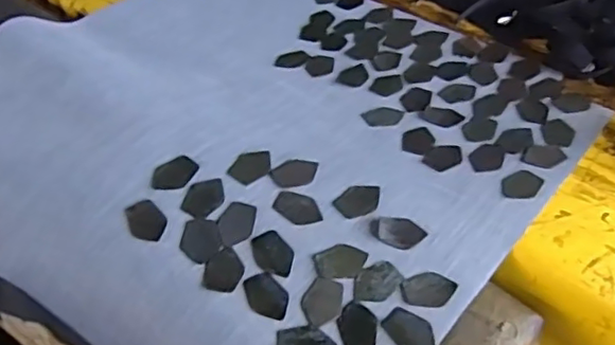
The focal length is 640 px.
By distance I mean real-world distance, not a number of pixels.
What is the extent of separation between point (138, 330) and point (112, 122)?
0.903 feet

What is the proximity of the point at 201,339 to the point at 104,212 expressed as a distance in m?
0.185

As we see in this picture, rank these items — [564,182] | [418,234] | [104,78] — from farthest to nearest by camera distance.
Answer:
[104,78], [564,182], [418,234]

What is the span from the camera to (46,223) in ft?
2.320

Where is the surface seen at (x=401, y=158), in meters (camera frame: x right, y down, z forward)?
(0.115, -0.018, 0.777)

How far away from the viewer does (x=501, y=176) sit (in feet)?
2.506

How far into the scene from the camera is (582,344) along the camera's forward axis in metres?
0.661

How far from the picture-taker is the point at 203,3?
1.069 meters

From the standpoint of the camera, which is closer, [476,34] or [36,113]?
[36,113]

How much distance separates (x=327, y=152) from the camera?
768 millimetres

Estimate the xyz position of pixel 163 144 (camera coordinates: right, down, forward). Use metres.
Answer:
(-0.169, -0.033, 0.748)

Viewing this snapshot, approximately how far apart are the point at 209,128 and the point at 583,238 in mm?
449

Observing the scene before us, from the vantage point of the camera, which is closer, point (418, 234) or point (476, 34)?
point (418, 234)

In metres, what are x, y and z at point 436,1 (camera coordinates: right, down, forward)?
(0.216, -0.288, 1.067)

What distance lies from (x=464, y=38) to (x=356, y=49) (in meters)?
0.172

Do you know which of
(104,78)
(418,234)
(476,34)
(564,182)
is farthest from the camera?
(476,34)

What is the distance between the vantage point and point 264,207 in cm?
70.2

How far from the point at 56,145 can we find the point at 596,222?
0.636 meters

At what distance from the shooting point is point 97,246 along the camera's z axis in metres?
0.669

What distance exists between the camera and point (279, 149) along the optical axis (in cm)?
76.2

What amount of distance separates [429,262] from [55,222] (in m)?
0.410

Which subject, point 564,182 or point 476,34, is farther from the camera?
point 476,34

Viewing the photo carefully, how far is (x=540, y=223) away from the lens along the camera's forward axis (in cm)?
71.3
